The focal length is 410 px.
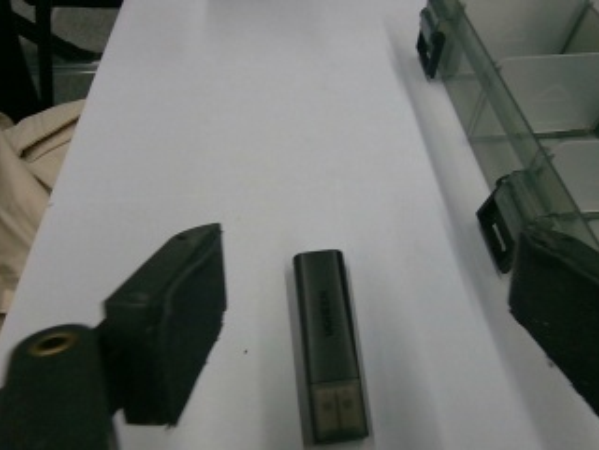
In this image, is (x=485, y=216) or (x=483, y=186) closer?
(x=485, y=216)

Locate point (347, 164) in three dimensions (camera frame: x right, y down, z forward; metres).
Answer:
(0.022, -0.028, 0.184)

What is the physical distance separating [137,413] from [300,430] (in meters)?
0.066

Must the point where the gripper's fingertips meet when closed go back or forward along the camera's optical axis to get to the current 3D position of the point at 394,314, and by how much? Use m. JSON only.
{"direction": "forward", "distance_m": 0.031}

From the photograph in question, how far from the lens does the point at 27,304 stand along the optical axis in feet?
0.497

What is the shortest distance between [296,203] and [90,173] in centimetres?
9.3

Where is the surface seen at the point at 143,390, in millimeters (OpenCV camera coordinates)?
(-25, 27, 69)

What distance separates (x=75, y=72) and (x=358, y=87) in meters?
1.255

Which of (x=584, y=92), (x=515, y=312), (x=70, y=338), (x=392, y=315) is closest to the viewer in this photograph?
(x=70, y=338)

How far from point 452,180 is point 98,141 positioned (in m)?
0.164

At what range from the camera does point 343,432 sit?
11.5 centimetres

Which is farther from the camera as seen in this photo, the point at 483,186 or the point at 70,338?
the point at 483,186

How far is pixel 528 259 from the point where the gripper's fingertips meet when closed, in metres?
0.042

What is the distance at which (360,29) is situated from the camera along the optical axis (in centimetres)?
24.8

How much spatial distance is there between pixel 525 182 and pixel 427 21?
115 mm

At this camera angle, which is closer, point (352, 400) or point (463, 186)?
point (352, 400)

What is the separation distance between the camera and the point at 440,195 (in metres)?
0.171

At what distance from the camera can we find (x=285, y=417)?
12.5 cm

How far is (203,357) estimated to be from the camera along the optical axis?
8.4 centimetres

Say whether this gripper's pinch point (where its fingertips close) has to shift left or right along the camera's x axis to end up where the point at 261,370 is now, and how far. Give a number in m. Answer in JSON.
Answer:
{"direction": "left", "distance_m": 0.030}

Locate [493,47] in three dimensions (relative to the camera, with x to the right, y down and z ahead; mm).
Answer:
(99, -90, 199)

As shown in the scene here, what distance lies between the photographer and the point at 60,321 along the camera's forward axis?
147 mm

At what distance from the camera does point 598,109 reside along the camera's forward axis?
0.572 feet

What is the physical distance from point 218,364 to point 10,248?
0.613 feet

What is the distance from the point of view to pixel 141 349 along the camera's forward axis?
0.219 feet

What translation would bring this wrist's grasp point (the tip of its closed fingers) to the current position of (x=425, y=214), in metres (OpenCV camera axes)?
(0.035, -0.011, 0.054)

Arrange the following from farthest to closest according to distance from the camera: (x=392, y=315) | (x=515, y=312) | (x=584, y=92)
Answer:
(x=584, y=92) > (x=392, y=315) > (x=515, y=312)
